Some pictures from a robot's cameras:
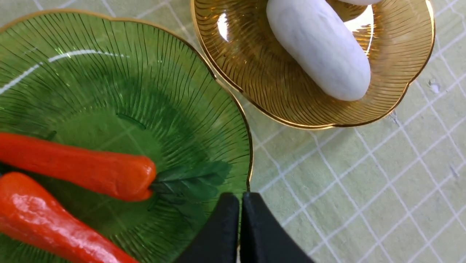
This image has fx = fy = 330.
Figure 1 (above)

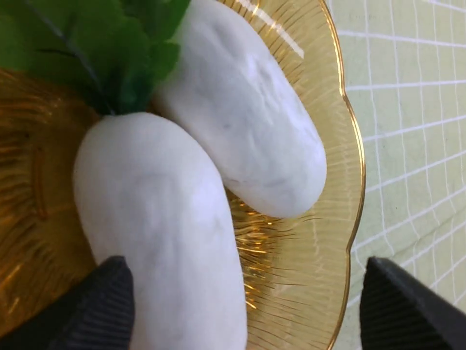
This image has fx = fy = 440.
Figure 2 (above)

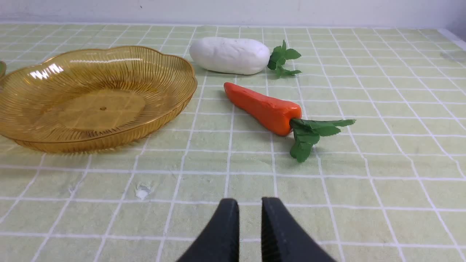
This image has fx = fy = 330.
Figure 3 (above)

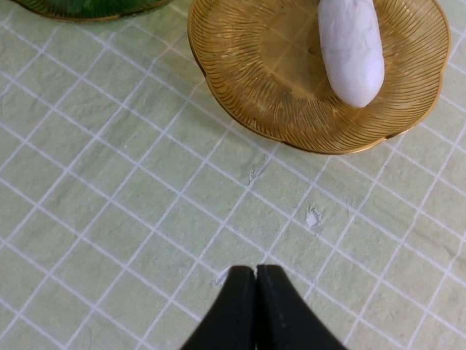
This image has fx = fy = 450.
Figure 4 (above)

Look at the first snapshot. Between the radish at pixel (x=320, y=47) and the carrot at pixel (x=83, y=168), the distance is 21.9cm.
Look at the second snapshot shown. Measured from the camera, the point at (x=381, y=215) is 35.5cm away.
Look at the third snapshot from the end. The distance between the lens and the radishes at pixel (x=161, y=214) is 14.4cm.
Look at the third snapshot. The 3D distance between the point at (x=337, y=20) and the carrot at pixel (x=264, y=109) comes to 44.0cm.
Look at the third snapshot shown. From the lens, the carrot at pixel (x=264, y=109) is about 39.2cm away.
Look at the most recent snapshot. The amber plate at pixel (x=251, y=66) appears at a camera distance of 45.7cm.
